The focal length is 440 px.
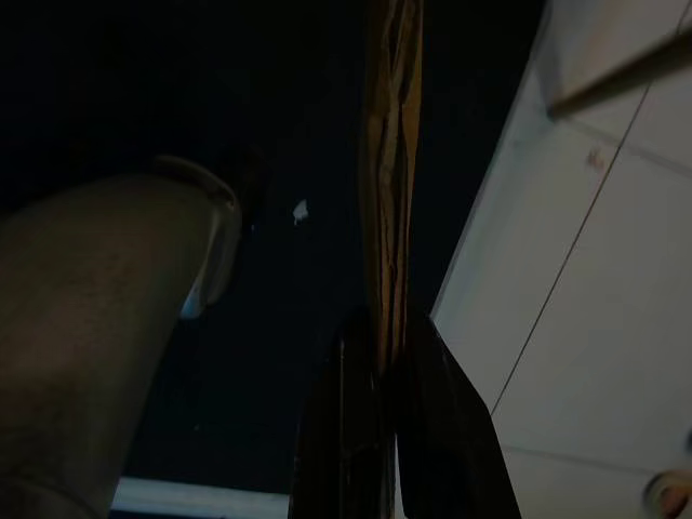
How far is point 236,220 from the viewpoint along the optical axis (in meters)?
0.271

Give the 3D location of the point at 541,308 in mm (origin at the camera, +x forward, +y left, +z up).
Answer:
(730, -327, -91)

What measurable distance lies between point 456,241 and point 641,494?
2.359ft

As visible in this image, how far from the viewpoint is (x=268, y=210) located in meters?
0.601

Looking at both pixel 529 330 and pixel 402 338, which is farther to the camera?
pixel 529 330

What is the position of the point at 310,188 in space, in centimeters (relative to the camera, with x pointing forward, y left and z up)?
(60.3, 4.9, 9.1)

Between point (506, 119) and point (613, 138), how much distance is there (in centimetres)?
18.0

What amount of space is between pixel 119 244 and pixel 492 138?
578 mm

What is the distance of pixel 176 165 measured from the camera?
23.6 centimetres

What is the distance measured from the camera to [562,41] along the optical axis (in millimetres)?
593

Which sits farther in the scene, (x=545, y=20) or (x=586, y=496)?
(x=586, y=496)

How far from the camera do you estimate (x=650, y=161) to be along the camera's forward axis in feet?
2.217

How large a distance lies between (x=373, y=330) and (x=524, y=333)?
2.403ft

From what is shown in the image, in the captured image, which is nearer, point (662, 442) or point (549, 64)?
point (549, 64)

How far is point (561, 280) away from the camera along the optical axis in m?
0.719

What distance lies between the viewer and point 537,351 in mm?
757

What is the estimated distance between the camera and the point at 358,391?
2.85 inches
